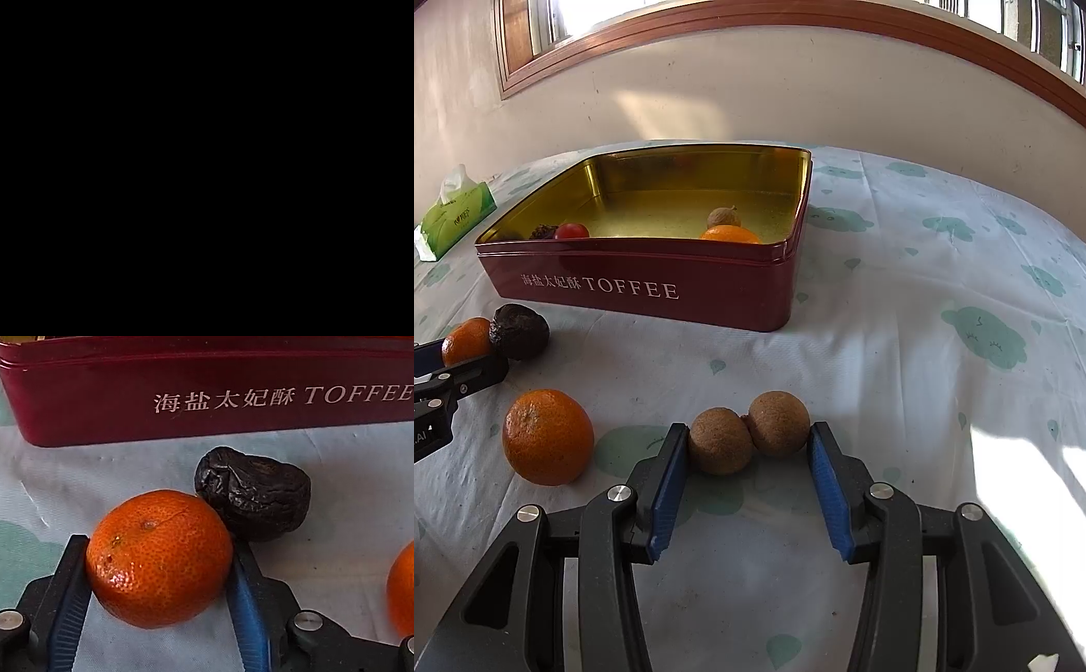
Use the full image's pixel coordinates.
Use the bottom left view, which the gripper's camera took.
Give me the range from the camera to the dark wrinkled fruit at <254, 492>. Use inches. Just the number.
4.6

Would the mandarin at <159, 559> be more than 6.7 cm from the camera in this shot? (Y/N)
Y

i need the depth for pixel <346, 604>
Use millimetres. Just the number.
129

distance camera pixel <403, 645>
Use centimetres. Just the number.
7.5

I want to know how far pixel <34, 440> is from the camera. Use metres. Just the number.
0.147

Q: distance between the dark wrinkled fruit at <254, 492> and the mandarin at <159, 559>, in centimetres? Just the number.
3.6

